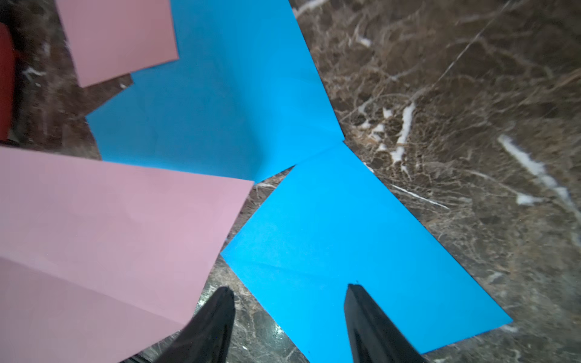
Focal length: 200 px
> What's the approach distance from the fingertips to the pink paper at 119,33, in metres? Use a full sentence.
Projected onto the approach axis, the distance from the fingertips to the pink paper at 119,33 comes to 0.211 metres.
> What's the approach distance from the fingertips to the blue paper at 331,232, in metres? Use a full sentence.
Projected onto the approach axis, the distance from the fingertips to the blue paper at 331,232 comes to 0.087 metres.
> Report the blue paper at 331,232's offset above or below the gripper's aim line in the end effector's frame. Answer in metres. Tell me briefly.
You'd move 0.037 metres down.
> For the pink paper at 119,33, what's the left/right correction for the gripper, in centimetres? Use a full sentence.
Measured sideways from the fingers, the position of the pink paper at 119,33 is 19.4 centimetres to the left.
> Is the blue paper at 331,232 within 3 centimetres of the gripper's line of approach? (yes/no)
no
